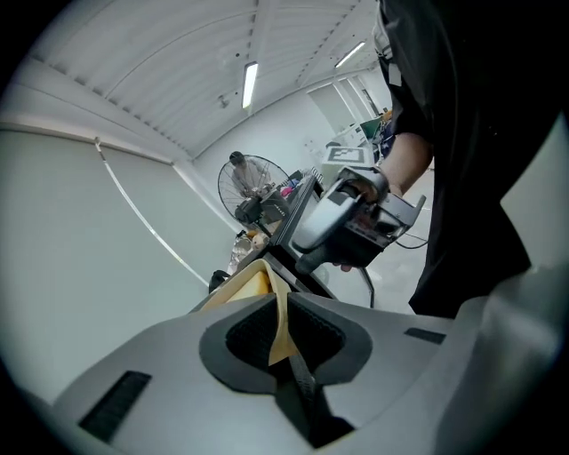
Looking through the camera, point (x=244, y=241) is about 224.8 centimetres away.
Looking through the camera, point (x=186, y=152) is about 252.8 centimetres away.
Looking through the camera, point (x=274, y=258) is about 30.7 centimetres away.
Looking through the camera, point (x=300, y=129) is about 323.9 centimetres away.
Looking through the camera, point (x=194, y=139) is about 235.4 centimetres away.
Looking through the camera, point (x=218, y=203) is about 251.7 centimetres away.
